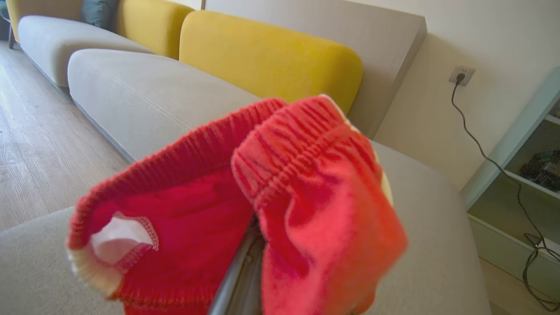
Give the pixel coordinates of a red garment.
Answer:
(315, 183)

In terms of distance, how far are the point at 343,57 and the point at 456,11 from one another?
0.536m

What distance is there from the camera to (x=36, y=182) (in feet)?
2.143

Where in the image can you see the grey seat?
(437,245)

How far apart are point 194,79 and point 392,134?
956 millimetres

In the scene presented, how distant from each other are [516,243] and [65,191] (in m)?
1.760

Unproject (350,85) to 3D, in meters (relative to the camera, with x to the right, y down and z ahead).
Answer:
(0.274, -0.273, 0.827)

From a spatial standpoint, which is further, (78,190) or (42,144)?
(42,144)

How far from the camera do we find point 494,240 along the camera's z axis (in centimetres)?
93.8

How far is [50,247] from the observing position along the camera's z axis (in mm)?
190

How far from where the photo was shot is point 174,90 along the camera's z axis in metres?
0.675

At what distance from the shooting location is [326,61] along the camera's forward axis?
798 mm

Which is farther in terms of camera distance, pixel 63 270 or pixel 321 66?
pixel 321 66

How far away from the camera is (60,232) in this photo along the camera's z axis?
208 mm

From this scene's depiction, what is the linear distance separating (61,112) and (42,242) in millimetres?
1231

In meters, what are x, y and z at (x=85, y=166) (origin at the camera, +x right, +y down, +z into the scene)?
(-0.706, 0.040, 0.767)

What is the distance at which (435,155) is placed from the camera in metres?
1.015

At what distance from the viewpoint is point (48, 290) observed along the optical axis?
0.526ft

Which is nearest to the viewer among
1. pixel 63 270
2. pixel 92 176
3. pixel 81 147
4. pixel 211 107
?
pixel 63 270
